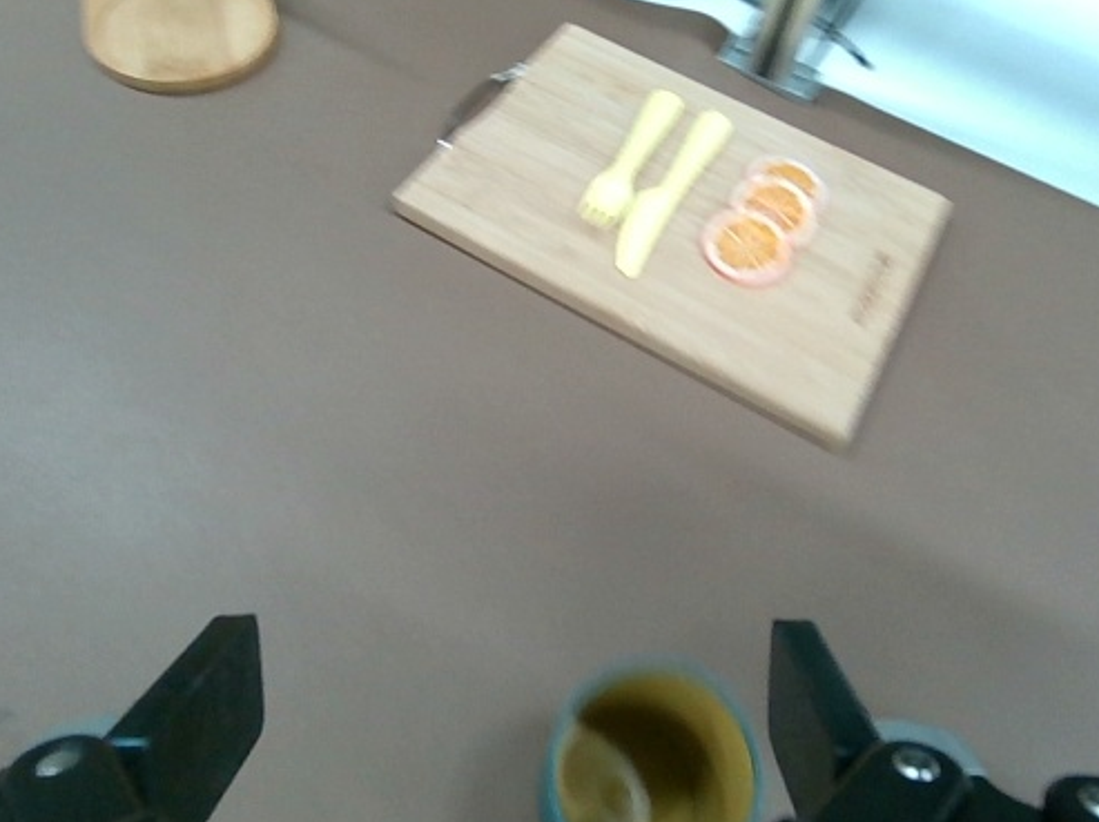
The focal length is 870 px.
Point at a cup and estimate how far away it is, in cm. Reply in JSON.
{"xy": [654, 760], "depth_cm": 37.0}
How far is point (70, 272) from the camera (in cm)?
53.2
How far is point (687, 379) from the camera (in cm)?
54.2
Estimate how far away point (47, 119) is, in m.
0.601
